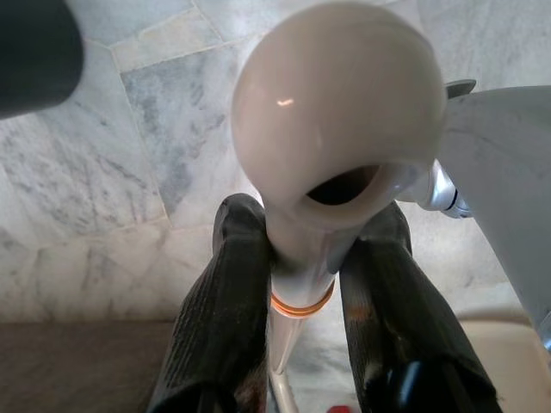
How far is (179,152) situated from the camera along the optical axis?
684 mm

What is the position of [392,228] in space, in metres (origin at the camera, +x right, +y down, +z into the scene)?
(0.024, 0.005, 0.075)

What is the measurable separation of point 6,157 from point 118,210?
27.0 cm

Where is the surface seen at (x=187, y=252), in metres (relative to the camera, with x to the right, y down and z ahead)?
(-0.202, 0.102, 0.771)

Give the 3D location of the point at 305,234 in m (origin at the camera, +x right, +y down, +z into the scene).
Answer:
(0.005, 0.006, 0.072)

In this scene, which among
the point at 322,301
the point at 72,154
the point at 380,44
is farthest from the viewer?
the point at 72,154

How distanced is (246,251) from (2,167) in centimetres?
92.9

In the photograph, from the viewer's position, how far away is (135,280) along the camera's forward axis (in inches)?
32.67

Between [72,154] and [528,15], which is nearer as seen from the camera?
[528,15]

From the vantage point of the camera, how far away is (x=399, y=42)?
7.1cm

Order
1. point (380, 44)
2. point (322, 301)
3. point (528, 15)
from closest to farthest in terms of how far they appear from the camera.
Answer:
point (380, 44) < point (322, 301) < point (528, 15)

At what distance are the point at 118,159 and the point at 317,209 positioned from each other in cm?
73.6

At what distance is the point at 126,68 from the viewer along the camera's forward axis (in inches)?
25.43

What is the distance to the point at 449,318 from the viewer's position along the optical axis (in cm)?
6.3

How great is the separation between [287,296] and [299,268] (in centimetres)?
2.0

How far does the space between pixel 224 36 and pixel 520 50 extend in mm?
485

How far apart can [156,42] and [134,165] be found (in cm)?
24.1

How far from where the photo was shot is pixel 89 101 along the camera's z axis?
0.680 m

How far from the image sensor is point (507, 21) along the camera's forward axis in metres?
0.551

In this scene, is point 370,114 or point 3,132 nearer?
point 370,114

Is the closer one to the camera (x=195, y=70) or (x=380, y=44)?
(x=380, y=44)

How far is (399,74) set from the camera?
70 millimetres

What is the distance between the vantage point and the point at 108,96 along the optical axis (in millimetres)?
671
